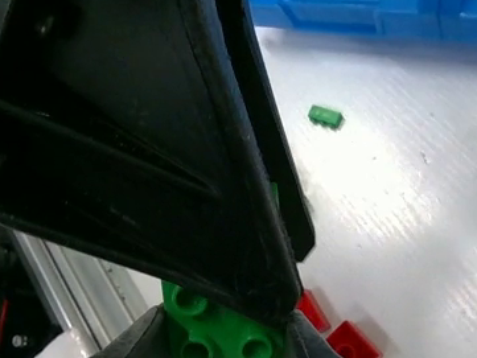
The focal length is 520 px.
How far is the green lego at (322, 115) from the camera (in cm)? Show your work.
Real span ≈ 2.7 cm
Endpoints: (309, 111), (341, 122)
Span in pixels = √((341 − 309)² + (122 − 111)²) = 34 px
Distance = focal length × real span / span in pixels = 520 × 2.7 / 34 = 41.3 cm
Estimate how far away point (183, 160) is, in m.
0.110
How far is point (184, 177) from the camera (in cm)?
11.1
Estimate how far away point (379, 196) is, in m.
0.367
